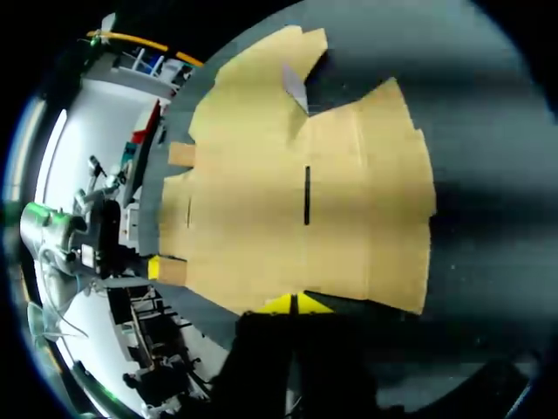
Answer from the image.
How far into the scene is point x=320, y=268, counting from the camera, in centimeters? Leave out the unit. 12
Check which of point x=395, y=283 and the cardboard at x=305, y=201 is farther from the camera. cardboard at x=305, y=201
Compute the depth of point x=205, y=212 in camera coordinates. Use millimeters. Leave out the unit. 208
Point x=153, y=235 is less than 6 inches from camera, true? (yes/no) No.
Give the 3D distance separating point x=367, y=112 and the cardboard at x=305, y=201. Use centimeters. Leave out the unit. 8
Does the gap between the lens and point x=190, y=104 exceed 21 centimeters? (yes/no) Yes.
